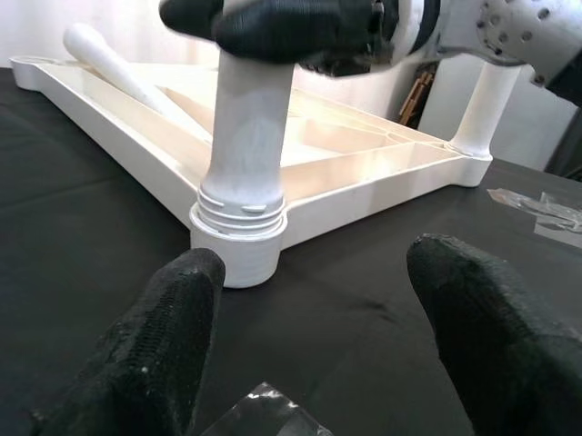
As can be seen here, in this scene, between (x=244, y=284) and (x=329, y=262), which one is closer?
(x=244, y=284)

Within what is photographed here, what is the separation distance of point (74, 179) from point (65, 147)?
7.2cm

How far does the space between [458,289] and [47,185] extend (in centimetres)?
32.3

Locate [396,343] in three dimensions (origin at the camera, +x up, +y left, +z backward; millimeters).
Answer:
(-73, -59, -212)

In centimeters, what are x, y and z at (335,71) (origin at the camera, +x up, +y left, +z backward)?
(8.5, -2.5, -21.8)

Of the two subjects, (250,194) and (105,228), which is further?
(105,228)

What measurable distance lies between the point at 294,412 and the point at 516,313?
0.13 metres

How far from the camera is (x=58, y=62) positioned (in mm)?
475

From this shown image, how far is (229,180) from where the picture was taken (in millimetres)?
199

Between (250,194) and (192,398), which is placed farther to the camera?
(250,194)

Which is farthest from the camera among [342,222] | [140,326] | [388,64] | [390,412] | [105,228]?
[342,222]

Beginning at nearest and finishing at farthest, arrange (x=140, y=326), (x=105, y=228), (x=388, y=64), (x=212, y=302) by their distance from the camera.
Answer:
(x=140, y=326), (x=212, y=302), (x=388, y=64), (x=105, y=228)

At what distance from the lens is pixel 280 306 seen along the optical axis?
0.735ft

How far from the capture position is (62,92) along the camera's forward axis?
1.350 feet

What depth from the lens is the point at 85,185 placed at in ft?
1.01

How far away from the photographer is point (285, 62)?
0.17 m

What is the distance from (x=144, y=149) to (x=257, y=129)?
0.459 feet

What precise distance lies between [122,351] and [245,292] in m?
0.17

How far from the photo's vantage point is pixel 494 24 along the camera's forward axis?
0.23 metres

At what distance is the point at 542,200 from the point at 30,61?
0.67m

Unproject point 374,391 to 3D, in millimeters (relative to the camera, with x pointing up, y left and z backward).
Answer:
(-86, -40, -182)

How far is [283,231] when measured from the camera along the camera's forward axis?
8.73 inches

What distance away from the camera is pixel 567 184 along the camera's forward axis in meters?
0.57
